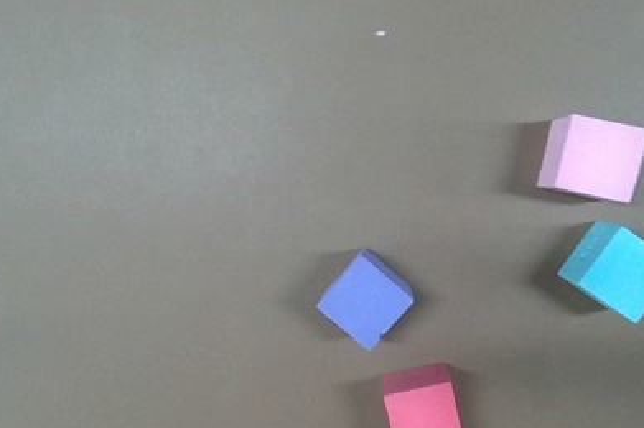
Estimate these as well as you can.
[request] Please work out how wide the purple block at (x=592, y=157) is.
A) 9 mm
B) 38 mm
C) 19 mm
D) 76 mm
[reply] D
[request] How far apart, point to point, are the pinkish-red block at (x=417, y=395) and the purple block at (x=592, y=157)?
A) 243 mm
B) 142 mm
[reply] A
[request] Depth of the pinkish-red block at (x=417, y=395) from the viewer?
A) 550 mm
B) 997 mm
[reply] A
